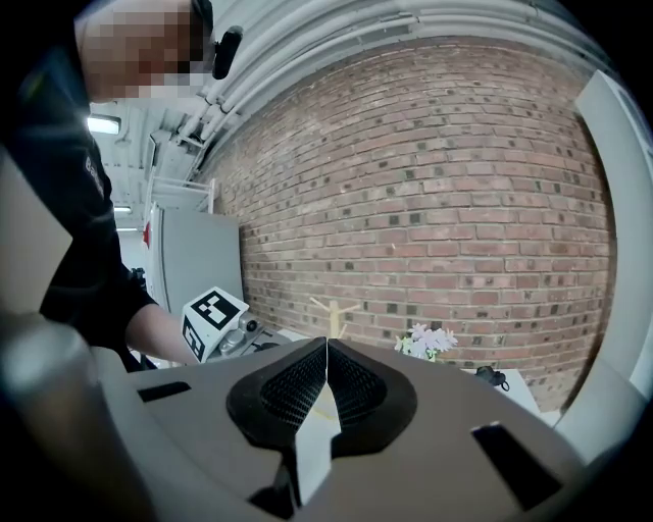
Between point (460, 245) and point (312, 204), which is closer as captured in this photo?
point (460, 245)

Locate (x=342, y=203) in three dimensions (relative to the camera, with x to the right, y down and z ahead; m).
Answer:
(0.072, -0.269, 0.662)

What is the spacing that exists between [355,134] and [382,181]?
29.5 cm

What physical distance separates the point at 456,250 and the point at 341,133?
73.9cm

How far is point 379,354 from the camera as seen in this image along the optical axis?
0.262ft

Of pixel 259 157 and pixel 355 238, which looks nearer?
pixel 355 238

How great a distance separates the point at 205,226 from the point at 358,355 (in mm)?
1064

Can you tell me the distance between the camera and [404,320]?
559 mm

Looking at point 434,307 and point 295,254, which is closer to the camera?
point 434,307

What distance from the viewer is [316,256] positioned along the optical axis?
75.2cm

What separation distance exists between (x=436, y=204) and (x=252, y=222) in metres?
1.07

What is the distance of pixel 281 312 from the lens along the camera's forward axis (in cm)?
92.1

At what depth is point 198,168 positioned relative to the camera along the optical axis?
5.533 ft

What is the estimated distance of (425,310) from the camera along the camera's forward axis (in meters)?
0.52

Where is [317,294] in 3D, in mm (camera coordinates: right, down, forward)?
(-43, 157, 767)

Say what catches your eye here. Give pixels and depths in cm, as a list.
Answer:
- mug tree (332, 312): 37.4 cm

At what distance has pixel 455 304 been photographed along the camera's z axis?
45.8cm

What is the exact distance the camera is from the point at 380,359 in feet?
0.24
